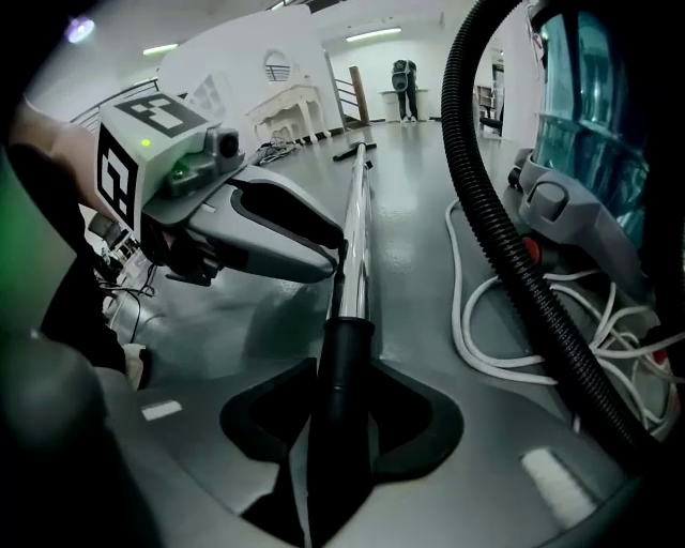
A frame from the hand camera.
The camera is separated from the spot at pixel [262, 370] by 14 centimetres.
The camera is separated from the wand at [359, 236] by 14 centimetres.
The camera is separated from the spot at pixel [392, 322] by 14 centimetres.
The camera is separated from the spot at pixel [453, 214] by 22 centimetres.
